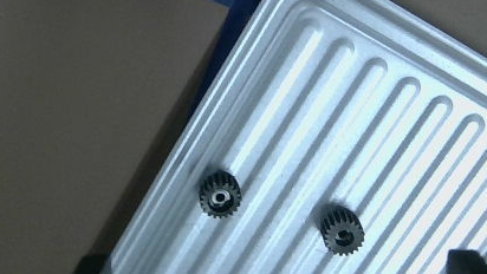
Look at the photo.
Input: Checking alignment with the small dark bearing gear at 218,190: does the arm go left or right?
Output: left
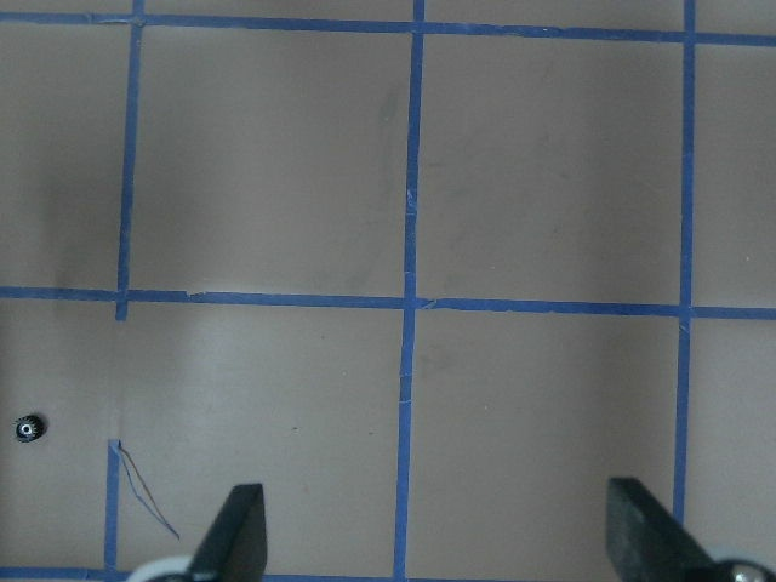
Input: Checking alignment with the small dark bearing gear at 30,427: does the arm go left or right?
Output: left
